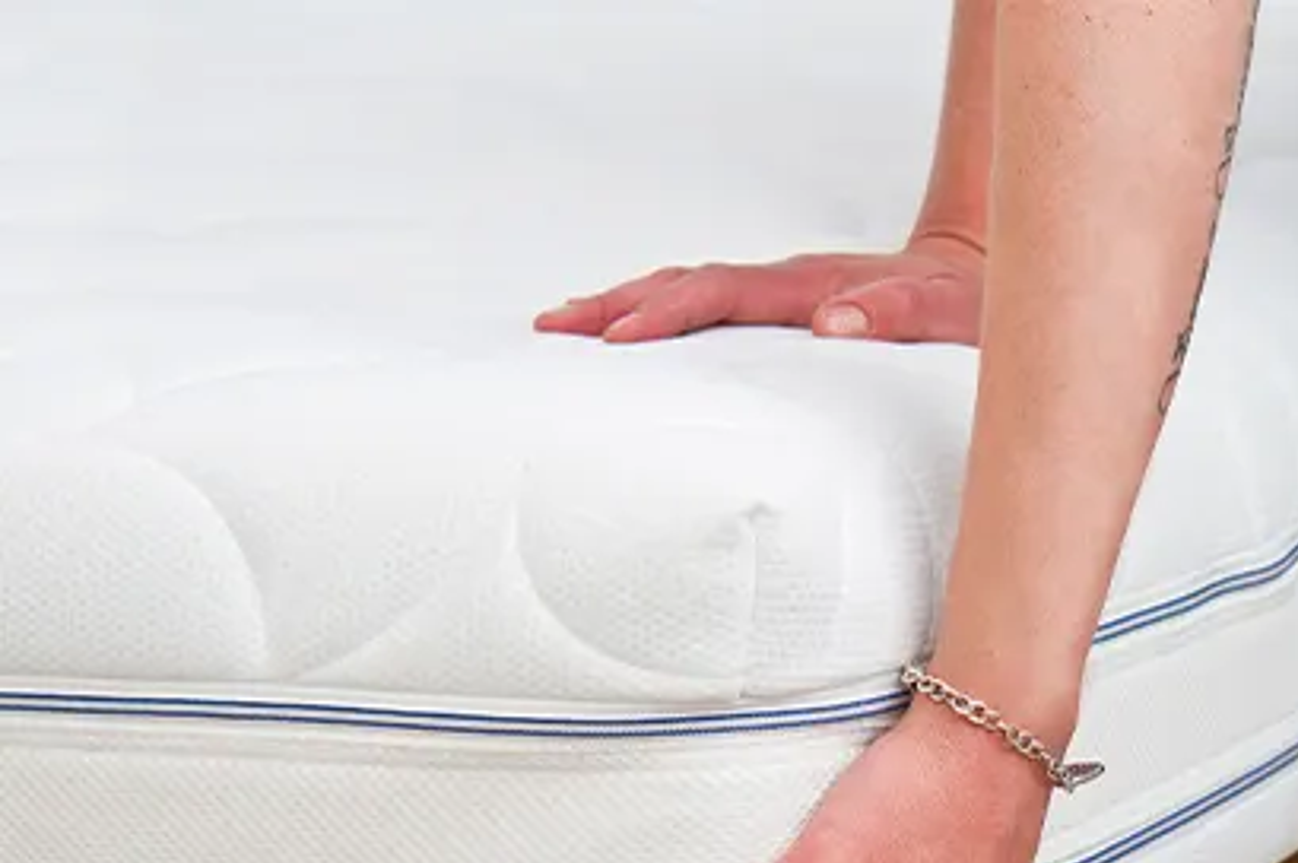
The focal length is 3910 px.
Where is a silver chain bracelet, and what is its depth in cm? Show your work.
Position in the image: (1001, 728)
Opposite edges: (902, 671), (1086, 782)
Size in the image = √((1086 − 902)² + (782 − 671)²) = 215 px
Actual size ≈ 7.1 cm
Depth = focal length × actual size ÷ size in the image = 3910 × 7.1 ÷ 215 = 129.1 cm
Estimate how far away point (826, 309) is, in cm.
142.1
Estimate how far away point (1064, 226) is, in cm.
125.5
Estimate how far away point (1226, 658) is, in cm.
144.8
